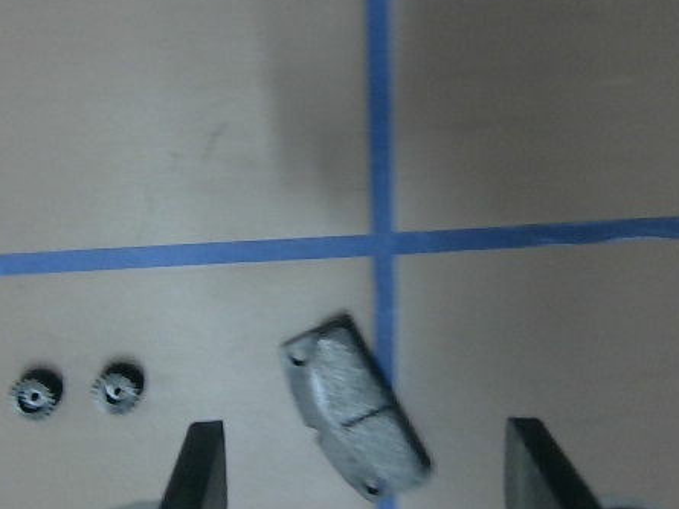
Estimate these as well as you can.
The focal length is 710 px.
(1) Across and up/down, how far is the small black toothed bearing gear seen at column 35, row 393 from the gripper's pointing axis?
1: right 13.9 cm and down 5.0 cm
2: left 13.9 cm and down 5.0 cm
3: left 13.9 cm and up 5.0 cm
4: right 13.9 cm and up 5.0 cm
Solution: 2
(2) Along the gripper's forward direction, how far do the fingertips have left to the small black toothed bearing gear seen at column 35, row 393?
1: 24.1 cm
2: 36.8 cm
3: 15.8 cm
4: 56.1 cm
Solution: 3
